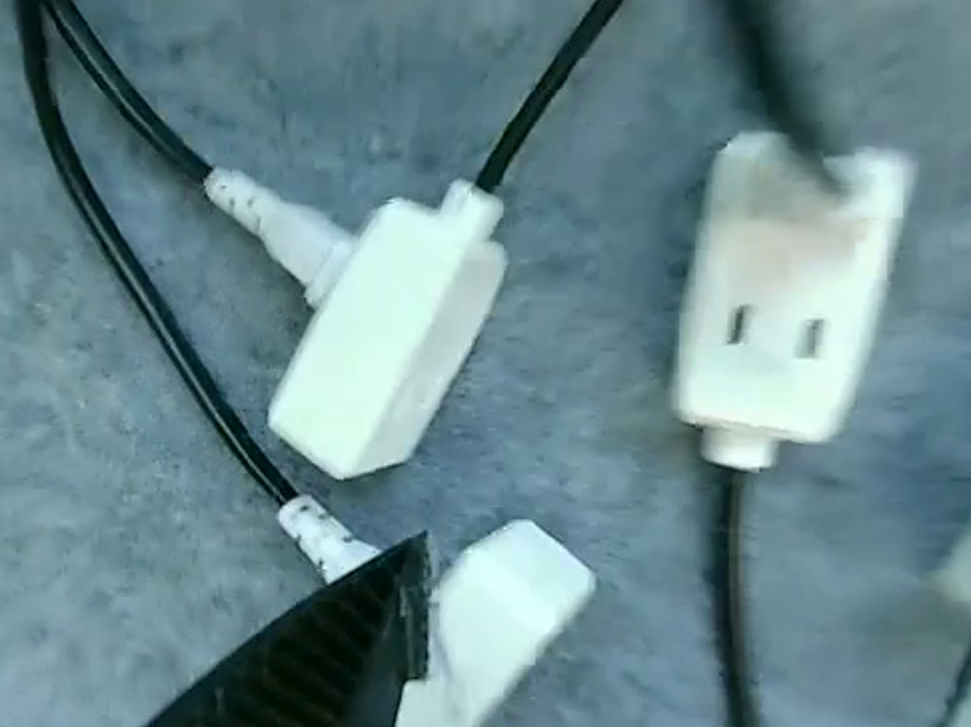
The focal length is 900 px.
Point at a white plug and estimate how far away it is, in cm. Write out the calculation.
Pixel: (794, 260)
Opposite edges: (750, 470), (811, 179)
Size in pixels = sqrt((811 - 750)^2 + (470 - 179)^2) = 297 px
True size: about 5.0 cm
Distance from the camera = focal length * true size / size in pixels = 900 * 5.0 / 297 = 15.2 cm
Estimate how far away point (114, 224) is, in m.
0.193
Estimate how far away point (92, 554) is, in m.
0.209
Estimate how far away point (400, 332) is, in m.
0.154
